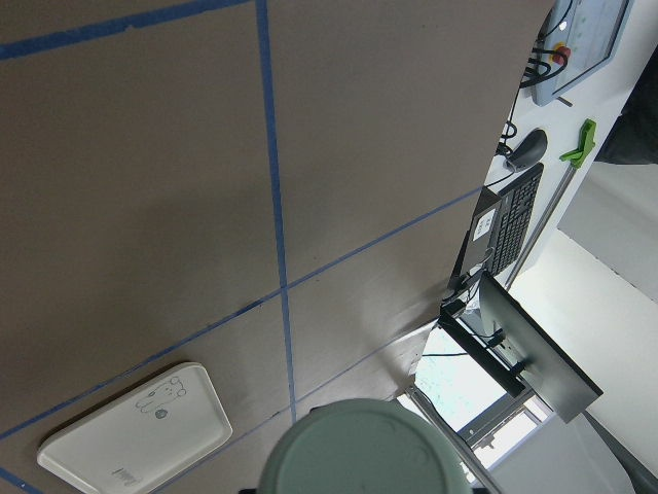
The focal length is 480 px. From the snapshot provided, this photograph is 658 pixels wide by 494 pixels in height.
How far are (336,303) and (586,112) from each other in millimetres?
796

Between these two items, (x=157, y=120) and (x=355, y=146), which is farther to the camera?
(x=355, y=146)

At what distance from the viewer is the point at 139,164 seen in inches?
15.96

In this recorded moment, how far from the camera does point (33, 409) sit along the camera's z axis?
0.529 meters

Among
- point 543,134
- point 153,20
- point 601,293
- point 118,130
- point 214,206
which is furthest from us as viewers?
point 601,293

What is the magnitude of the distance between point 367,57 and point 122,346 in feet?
1.362

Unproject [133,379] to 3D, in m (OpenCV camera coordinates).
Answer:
(-0.246, 0.164, 0.600)

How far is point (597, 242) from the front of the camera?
224.2 centimetres

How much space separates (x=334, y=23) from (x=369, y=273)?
43.7 cm

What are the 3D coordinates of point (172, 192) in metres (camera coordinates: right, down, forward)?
(-0.146, -0.052, 0.445)

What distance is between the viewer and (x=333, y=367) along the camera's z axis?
0.965 metres

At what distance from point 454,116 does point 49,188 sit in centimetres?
48.1

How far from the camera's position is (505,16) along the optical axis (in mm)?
558

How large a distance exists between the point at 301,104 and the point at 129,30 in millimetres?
176

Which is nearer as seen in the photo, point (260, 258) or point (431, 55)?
point (431, 55)

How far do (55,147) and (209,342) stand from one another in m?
0.357

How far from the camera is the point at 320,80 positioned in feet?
1.513

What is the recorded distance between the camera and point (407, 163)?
2.101 ft

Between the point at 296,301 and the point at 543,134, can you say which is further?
the point at 543,134

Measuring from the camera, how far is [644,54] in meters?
1.093

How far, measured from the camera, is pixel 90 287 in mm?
463

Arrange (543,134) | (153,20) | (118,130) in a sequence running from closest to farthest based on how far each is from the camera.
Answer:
(153,20), (118,130), (543,134)

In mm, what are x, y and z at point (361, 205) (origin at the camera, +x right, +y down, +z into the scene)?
(44, -59, 641)
